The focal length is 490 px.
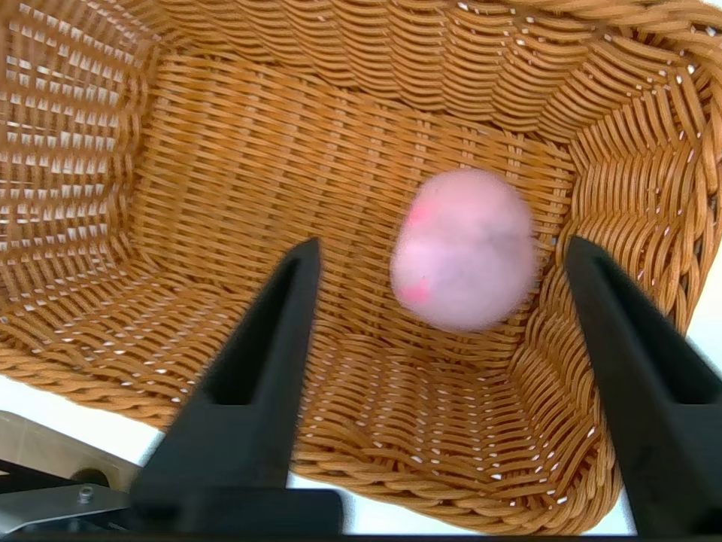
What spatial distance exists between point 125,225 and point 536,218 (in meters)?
0.234

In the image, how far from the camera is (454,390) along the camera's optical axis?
0.241 metres

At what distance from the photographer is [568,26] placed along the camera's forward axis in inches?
6.26

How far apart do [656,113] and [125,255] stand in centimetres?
28.1

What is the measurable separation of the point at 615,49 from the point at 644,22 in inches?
0.61

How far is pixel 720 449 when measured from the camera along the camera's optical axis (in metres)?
0.075

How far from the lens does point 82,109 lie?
0.846 feet

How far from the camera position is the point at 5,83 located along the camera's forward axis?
0.731ft

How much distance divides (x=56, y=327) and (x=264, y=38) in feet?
0.557

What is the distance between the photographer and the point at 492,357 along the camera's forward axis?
0.255 m

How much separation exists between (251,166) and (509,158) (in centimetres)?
14.2

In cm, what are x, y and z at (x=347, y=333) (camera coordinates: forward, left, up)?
(27.1, 0.7, -3.5)

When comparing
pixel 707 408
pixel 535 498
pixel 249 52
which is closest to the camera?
pixel 707 408

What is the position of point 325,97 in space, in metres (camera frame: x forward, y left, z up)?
(0.266, 0.019, 0.094)

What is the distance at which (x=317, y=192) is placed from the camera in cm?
27.3

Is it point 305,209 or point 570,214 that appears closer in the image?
point 570,214

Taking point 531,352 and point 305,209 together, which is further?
point 305,209

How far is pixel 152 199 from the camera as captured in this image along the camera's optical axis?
11.60 inches

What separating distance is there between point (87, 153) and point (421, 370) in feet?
0.689

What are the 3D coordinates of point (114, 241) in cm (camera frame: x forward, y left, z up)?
(29.2, 14.2, 1.7)

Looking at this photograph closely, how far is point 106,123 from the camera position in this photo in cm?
27.2

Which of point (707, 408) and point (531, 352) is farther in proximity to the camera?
point (531, 352)

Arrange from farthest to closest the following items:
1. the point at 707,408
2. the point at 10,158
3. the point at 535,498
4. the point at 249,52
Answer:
the point at 249,52 → the point at 10,158 → the point at 535,498 → the point at 707,408
